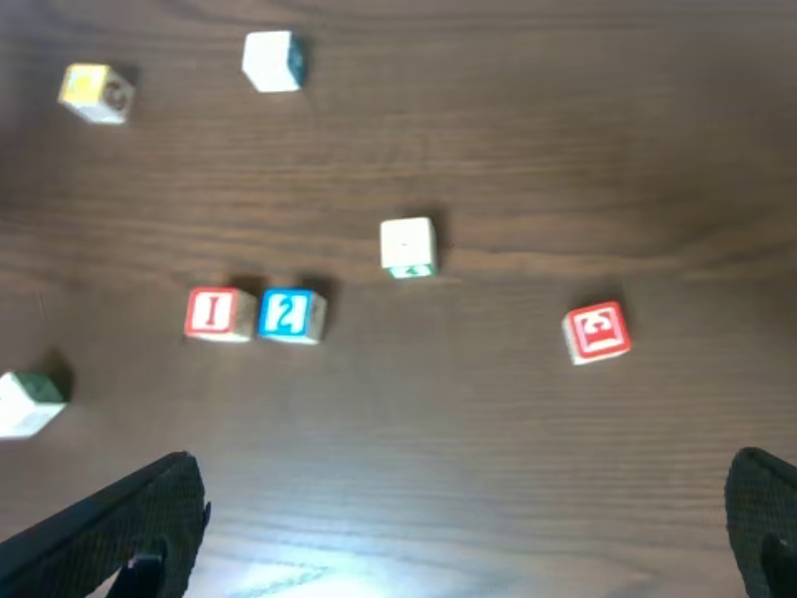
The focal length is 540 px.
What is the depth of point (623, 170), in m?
0.366
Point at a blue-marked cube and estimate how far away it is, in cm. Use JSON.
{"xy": [293, 306], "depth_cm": 33.2}
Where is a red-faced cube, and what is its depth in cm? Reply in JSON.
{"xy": [596, 329], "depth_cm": 31.3}
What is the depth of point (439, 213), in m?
0.371
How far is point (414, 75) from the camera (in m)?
0.397
